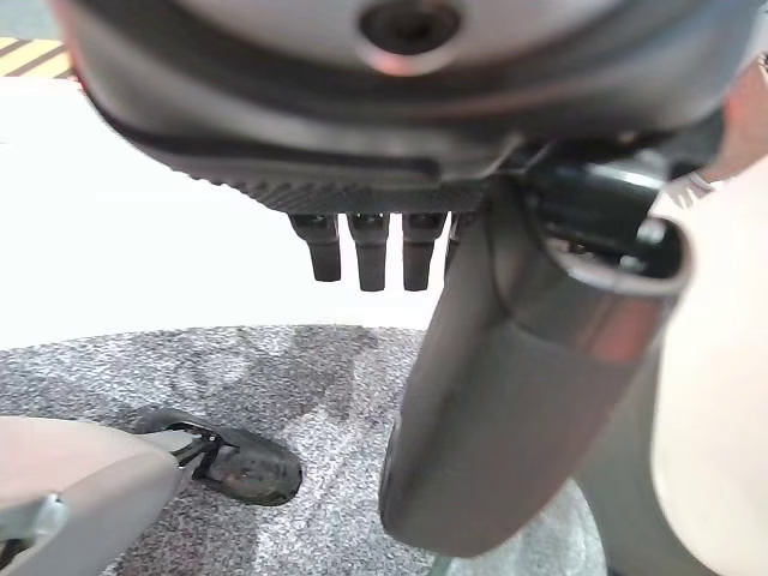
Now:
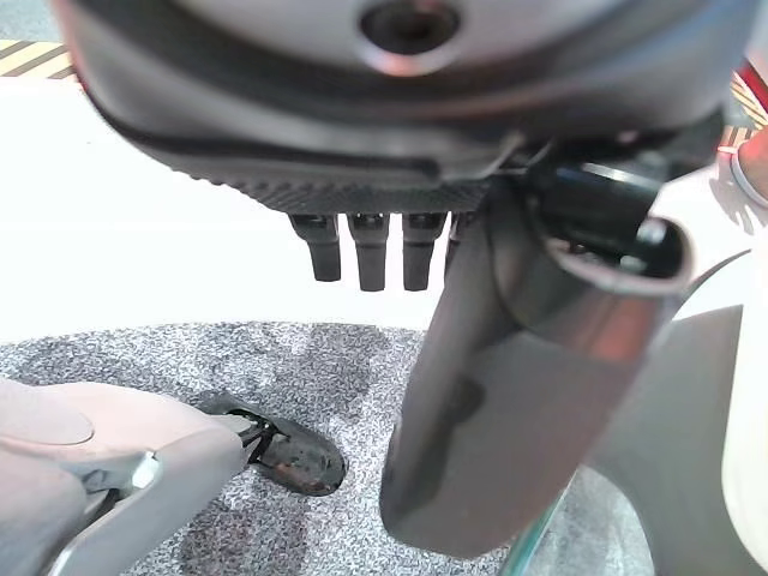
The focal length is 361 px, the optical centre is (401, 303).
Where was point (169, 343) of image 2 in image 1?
[101, 357]
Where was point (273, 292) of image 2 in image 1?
[216, 295]
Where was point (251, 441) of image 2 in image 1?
[192, 457]
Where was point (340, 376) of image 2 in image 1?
[293, 379]
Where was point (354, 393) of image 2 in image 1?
[309, 396]
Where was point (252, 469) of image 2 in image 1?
[201, 485]
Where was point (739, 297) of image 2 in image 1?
hidden
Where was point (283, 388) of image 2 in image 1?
[232, 396]
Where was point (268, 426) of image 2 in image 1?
[214, 439]
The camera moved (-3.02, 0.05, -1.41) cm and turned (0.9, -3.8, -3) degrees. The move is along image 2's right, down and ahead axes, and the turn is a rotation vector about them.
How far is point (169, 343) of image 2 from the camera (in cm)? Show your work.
In image 1: (101, 357)
Lens distortion: small
Corrected for the turn = (101, 357) rotated by (-0.9, 3.8, 3) degrees = (136, 346)
Parallax in x = 136 − 169 = -33 px
Pixels from centre = 136 − 401 = -265 px
Depth = (focal length × move right − pixels from centre × move ahead) / parallax = (361 × (-3.02) − (-265) × (-1.41)) / (-33) = (-1090.22 − 373.65) / (-33) = -1463.87 / (-33) = 44.4 cm
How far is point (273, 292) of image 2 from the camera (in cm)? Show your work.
In image 1: (216, 295)
Lens distortion: small
Corrected for the turn = (216, 295) rotated by (-0.9, 3.8, 3) degrees = (246, 292)
Parallax in x = 246 − 273 = -27 px
Pixels from centre = 246 − 401 = -155 px
Depth = (focal length × move right − pixels from centre × move ahead) / parallax = (361 × (-3.02) − (-155) × (-1.41)) / (-27) = (-1090.22 − 218.55) / (-27) = -1308.77 / (-27) = 48.5 cm
